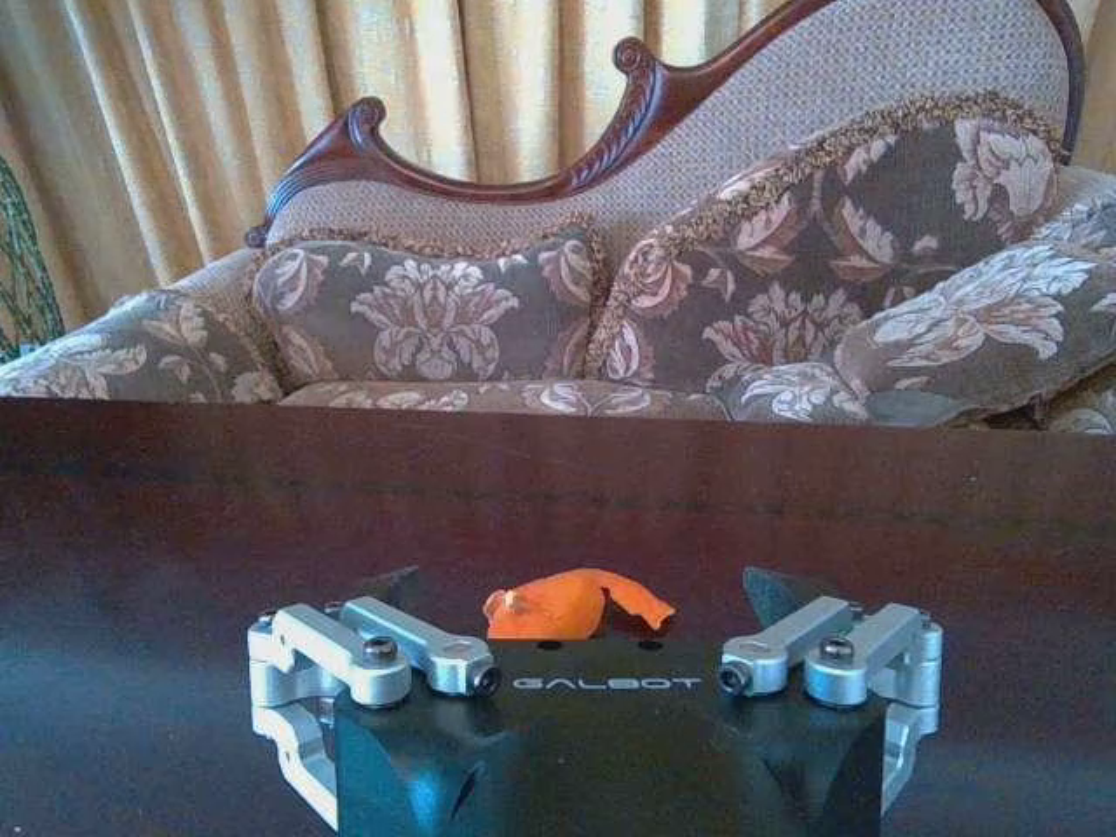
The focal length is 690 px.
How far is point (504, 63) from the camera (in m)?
1.845
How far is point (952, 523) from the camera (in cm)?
26.1
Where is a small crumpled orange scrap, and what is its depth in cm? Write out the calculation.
Position in the image: (574, 604)
Endpoints: (483, 605), (668, 605)
Apparent span = 668 - 483 = 185 px
Real span ≈ 6.2 cm
Depth = focal length · real span / apparent span = 690 · 6.2 / 185 = 23.1 cm
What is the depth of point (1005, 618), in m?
0.219
